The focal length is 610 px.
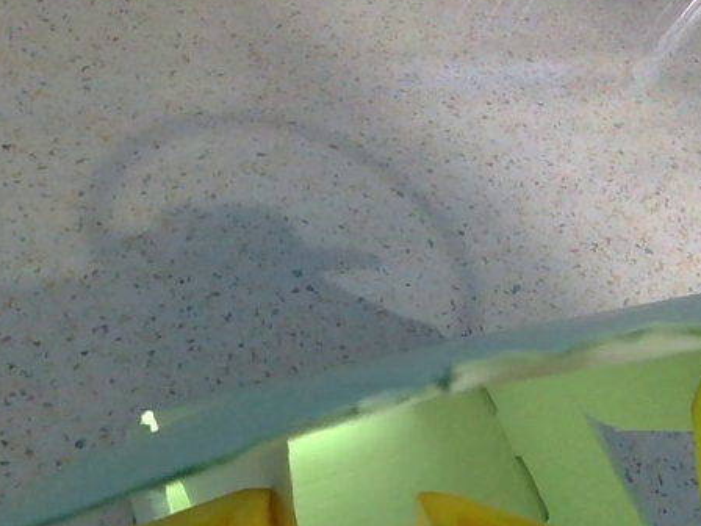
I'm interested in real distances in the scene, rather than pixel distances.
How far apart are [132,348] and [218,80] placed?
6.33 inches

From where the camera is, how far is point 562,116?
0.40 metres

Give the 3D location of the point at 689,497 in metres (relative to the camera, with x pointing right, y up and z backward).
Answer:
(0.146, -0.101, -0.258)

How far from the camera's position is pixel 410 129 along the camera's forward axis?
0.35m

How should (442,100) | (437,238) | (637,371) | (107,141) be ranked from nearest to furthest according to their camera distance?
(637,371) → (107,141) → (437,238) → (442,100)

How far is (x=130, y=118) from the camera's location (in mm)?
287

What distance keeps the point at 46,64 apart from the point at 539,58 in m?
0.31

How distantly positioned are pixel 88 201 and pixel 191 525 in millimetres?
208

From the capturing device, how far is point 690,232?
370 millimetres

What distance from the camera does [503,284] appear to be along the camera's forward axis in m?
0.30

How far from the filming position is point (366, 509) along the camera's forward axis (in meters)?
0.20

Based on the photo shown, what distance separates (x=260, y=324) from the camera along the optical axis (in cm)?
24.4

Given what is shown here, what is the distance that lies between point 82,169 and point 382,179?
142mm

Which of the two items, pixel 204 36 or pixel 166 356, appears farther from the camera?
pixel 204 36

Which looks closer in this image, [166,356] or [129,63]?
[166,356]

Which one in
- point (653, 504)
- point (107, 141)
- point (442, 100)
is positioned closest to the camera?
point (653, 504)

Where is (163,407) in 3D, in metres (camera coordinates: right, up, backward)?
(-0.066, -0.051, -0.212)

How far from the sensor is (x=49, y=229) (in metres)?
0.24

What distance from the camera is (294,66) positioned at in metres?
0.35

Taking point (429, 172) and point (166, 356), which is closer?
point (166, 356)

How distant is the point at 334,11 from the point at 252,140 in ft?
0.44

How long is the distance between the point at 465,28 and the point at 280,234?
237 mm

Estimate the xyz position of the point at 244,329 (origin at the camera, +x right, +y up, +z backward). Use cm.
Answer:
(-4.2, -2.7, -24.1)
